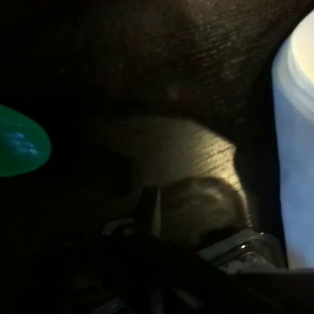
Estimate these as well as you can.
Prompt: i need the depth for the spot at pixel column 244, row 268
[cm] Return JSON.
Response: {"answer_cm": 20.4}

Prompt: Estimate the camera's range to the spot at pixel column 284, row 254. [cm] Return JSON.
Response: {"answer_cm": 22.2}

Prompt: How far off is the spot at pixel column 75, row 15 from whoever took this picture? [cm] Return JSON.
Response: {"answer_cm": 13.5}

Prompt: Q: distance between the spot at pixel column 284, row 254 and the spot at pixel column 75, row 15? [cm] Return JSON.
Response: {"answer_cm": 19.4}

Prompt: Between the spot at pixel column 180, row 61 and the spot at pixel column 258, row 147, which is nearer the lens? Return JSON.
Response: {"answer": "spot at pixel column 180, row 61"}

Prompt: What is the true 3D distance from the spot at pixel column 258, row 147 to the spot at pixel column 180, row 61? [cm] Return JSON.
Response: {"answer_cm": 6.9}

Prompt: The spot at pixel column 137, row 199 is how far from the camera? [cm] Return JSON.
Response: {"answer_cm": 17.6}

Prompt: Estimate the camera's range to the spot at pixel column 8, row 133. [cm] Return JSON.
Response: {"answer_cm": 12.9}

